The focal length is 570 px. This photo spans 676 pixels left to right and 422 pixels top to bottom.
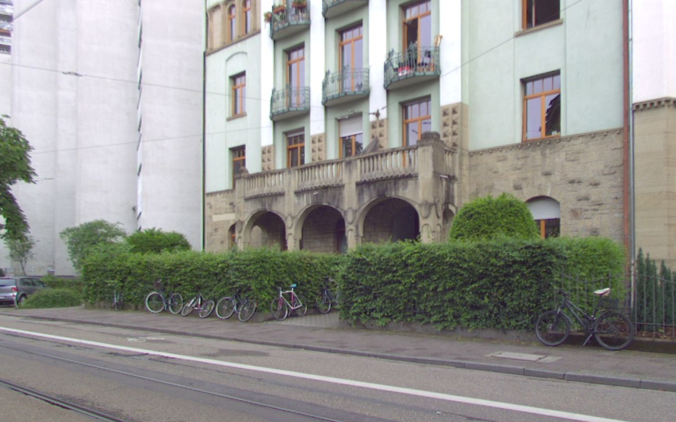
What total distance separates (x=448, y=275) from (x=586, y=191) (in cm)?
652

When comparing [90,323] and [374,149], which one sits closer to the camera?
[90,323]

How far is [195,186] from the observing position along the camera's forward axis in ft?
114

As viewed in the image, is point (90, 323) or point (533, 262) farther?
point (90, 323)

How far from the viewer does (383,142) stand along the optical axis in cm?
2077

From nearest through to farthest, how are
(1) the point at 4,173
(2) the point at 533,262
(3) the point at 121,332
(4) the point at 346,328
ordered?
1. (2) the point at 533,262
2. (4) the point at 346,328
3. (3) the point at 121,332
4. (1) the point at 4,173

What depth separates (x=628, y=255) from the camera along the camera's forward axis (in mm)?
12848

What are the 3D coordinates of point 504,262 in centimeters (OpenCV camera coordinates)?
(339, 103, 1145)

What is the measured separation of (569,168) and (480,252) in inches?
257

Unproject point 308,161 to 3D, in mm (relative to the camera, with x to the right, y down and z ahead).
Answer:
(-1178, -1953, 23568)

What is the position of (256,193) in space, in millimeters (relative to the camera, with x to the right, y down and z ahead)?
(-3237, -637, 22960)

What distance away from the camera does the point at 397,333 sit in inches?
489

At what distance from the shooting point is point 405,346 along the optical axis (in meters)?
10.8

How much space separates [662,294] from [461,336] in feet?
12.8

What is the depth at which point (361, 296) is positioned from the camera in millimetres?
13892

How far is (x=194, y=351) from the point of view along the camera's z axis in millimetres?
10504

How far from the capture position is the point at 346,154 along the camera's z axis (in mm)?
23977

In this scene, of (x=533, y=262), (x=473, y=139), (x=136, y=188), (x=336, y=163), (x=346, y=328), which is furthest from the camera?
(x=136, y=188)

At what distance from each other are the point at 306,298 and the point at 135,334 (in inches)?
213

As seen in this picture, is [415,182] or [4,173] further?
[4,173]

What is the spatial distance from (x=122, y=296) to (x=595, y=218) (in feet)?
55.9

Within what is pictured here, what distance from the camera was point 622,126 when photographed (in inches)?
622

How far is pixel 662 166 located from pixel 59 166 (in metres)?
41.3
